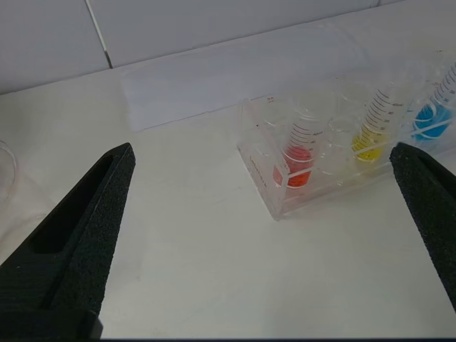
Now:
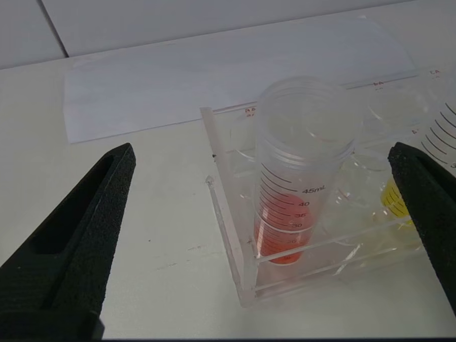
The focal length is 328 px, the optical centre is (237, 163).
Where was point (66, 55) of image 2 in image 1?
[111, 66]
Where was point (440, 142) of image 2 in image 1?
[377, 106]
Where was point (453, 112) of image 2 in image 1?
[382, 90]
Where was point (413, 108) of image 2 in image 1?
[369, 90]
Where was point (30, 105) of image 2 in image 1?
[96, 106]
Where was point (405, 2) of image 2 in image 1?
[359, 10]
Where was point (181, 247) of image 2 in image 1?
[228, 189]
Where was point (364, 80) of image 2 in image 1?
[335, 72]
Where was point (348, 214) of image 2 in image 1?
[331, 160]
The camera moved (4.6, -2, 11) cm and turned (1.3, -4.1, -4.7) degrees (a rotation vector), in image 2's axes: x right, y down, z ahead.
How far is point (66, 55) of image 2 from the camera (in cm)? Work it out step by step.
Match in image 1: (111, 66)
Lens distortion: small
With the camera's turn undone = (111, 66) rotated by (-1.3, 4.1, 4.7) degrees = (146, 67)
Disparity in x = 146 - 66 = 80 px
Pixels from centre = 146 - 237 = -91 px
Depth = (focal length * move right - pixels from centre * move ahead) / disparity = (328 * 4.6 - (-91) * 11) / 80 = (1508.8 - (-1001)) / 80 = 2509.8 / 80 = 31.4 cm
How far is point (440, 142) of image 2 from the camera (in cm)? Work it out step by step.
Match in image 1: (377, 106)
Lens distortion: small
With the camera's turn undone = (377, 106) rotated by (-1.3, 4.1, 4.7) degrees = (409, 125)
Disparity in x = 409 - 440 = -31 px
Pixels from centre = 409 - 237 = 172 px
Depth = (focal length * move right - pixels from centre * move ahead) / disparity = (328 * 4.6 - 172 * 11) / (-31) = (1508.8 - 1892) / (-31) = -383.2 / (-31) = 12.4 cm
